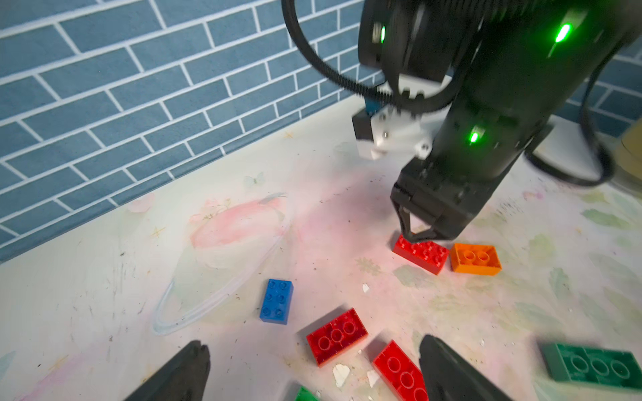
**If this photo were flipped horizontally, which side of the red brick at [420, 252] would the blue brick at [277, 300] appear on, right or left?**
Right

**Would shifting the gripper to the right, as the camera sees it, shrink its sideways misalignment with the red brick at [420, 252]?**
Yes

